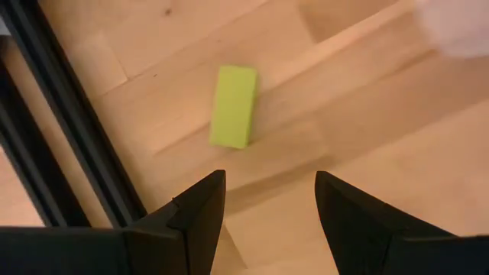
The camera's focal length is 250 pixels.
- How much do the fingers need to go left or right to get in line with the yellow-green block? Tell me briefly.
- 21 millimetres to the left, roughly.
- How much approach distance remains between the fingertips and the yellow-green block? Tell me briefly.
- Something like 89 millimetres.
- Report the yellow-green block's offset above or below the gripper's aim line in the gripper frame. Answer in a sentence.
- You need 15 millimetres up.
